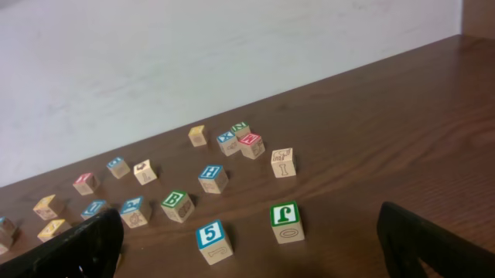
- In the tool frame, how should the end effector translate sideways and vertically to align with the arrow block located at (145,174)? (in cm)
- 18.2 cm to the left, 17.6 cm down
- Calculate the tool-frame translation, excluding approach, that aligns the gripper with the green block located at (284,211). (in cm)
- 4.2 cm to the right, 11.5 cm down
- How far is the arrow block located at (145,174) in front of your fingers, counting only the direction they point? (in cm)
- about 30.9 cm
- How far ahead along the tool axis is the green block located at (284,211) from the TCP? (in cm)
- about 14.3 cm
